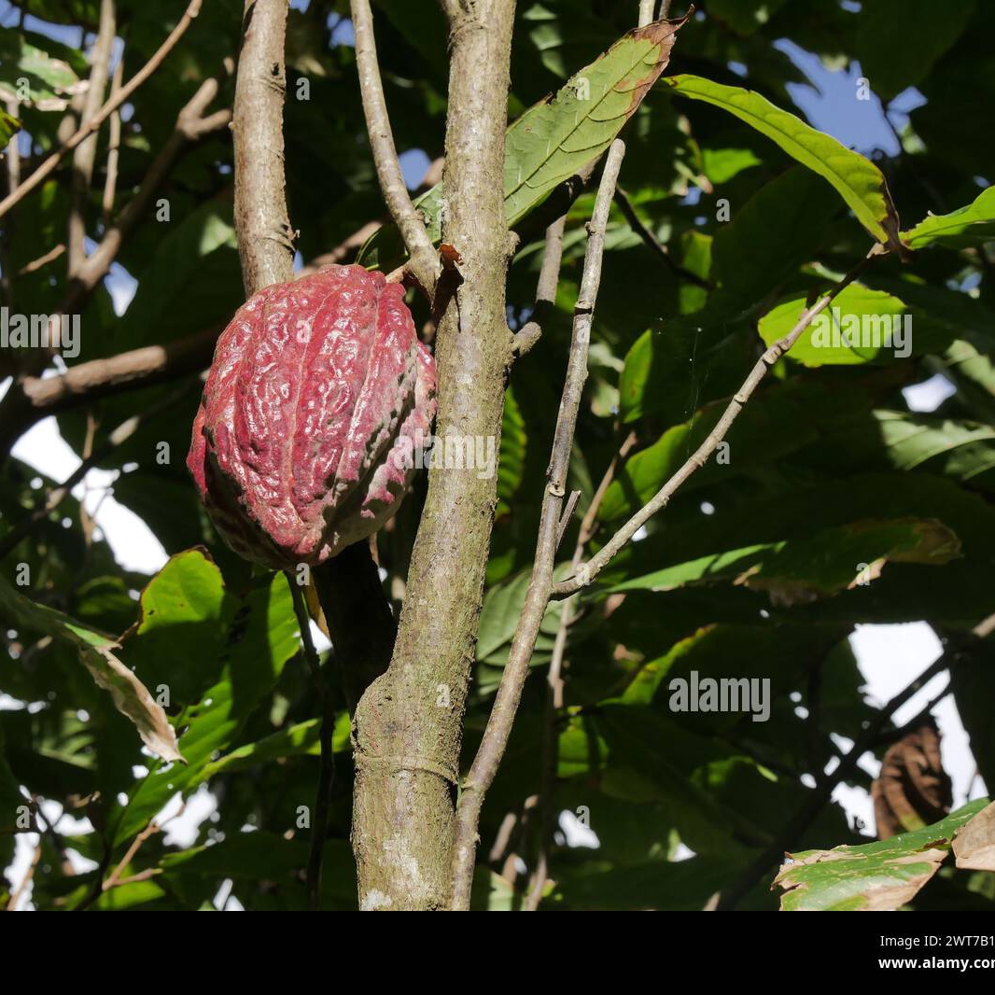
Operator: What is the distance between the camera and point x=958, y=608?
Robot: 111 cm.
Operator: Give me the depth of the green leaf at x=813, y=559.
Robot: 102 cm.
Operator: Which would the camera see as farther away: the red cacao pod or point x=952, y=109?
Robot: Point x=952, y=109.
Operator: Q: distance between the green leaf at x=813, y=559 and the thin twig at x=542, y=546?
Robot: 33 cm.
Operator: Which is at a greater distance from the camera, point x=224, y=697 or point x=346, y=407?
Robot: Point x=224, y=697.
